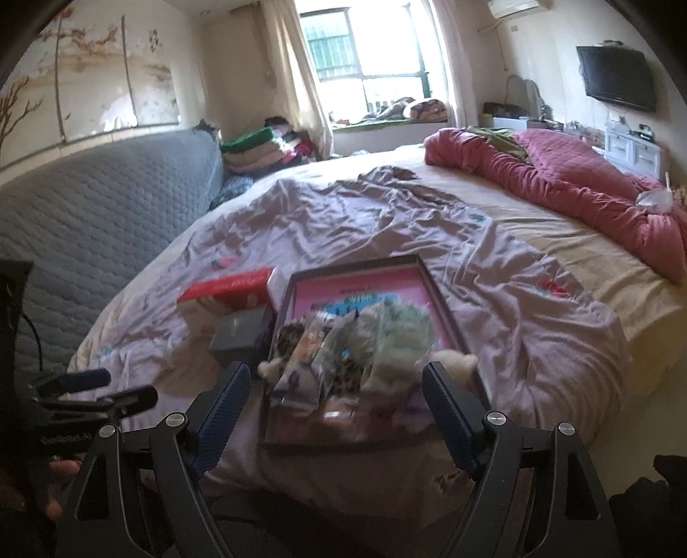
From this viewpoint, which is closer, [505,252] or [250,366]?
[250,366]

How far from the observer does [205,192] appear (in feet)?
4.50

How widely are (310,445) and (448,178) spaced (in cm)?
103.7

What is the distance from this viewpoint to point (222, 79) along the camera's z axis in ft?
6.58

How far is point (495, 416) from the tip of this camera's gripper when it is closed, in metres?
0.08

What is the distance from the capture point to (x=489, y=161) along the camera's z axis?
0.82 meters

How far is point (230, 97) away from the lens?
2166mm

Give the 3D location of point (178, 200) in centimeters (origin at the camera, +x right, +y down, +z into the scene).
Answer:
(-81.6, -47.6, 111.3)

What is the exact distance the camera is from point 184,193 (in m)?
1.18

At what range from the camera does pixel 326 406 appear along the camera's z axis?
0.728ft

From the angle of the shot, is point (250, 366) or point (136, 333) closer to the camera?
point (250, 366)

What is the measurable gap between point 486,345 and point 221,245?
75.1 centimetres

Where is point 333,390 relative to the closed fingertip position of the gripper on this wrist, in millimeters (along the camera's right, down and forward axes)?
(-6, 57, 115)

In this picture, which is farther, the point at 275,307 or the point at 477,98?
the point at 477,98

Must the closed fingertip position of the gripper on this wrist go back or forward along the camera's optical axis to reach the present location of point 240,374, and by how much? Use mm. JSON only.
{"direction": "back", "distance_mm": 24}

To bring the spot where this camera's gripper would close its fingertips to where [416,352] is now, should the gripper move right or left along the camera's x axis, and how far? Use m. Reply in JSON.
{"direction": "right", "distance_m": 0.067}

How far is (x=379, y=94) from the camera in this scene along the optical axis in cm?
288.4

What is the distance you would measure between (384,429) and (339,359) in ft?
0.28

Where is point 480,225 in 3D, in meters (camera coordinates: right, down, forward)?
(0.324, -0.155, 0.531)

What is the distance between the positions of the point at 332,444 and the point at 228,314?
24.5cm

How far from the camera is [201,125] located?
62.34 inches

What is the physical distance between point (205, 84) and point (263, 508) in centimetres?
319.8

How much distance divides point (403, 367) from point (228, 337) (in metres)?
0.23

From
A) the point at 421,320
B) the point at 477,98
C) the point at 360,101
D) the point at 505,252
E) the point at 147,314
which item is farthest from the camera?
the point at 360,101

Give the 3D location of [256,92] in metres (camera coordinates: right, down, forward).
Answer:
(-0.895, -2.199, 2.172)

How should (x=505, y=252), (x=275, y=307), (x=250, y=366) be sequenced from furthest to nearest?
(x=505, y=252) > (x=275, y=307) > (x=250, y=366)

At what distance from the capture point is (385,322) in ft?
0.79
